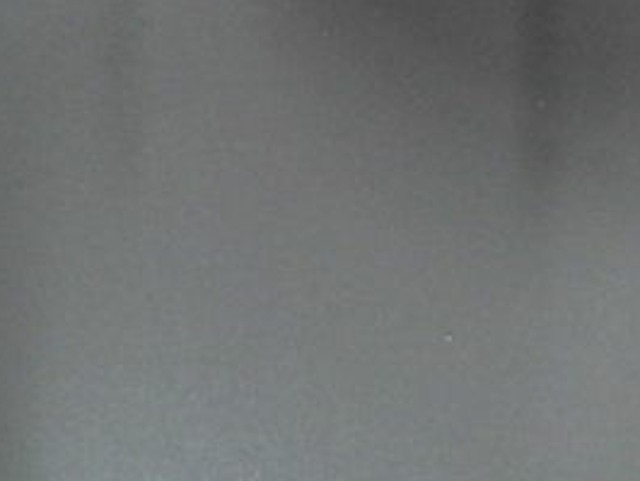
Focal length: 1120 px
<question>From the surface at (37, 109), how far is the surface at (532, 238)?</question>
<answer>Looks like 123 millimeters.</answer>
<question>Determine whether the surface at (522, 460) is positioned at a distance of less than 130 millimeters from the camera. True or false?</question>
<answer>false</answer>
<question>distance camera the surface at (37, 109)</question>
<answer>Maybe 262 millimeters.</answer>
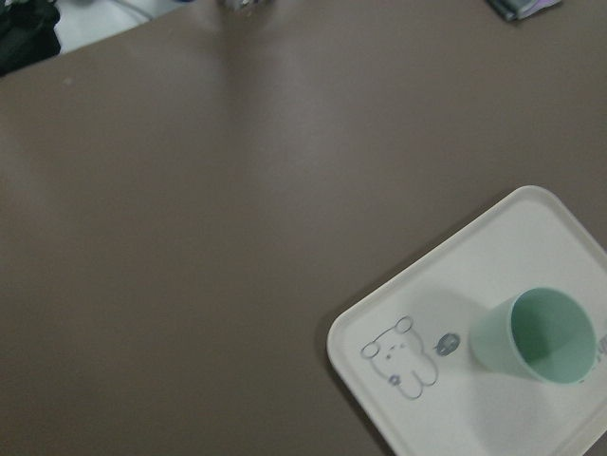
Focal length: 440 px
<question>From the surface at (245, 279), how far is the surface at (539, 303)?</question>
<answer>Looks like 257 millimeters.</answer>
<question>Determine whether the surface at (96, 255) is positioned at a distance of less than 900 millimeters from the camera. True or false?</question>
<answer>true</answer>
<question>distance camera the surface at (245, 279)</question>
<answer>Maybe 408 millimeters.</answer>
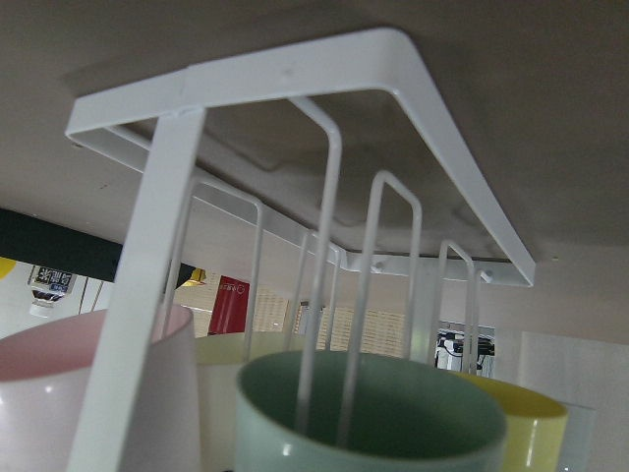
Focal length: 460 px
<question>From the surface at (41, 423), how far is the surface at (162, 337)?</question>
<answer>Looks like 47 millimeters.</answer>
<question>Determine whether the surface at (212, 59) is positioned at a distance of less than 50 millimeters from the camera. True or false?</question>
<answer>false</answer>
<question>distance camera the surface at (482, 147)</question>
<answer>Maybe 138 millimeters.</answer>
